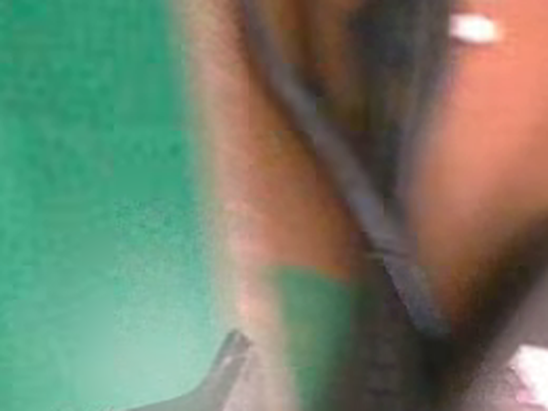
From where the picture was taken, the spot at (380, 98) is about 26.9 centimetres away.
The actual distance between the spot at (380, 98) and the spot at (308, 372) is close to 8.1 centimetres.
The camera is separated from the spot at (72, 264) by 24.5 centimetres.
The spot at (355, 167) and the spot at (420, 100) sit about 2.7 centimetres from each other.
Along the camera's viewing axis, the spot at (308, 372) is 25.9 centimetres out.
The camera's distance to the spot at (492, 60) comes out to 30.0 centimetres.
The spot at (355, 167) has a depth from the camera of 25.9 centimetres.
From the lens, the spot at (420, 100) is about 26.3 centimetres away.
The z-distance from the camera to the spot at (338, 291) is 26.8 centimetres.
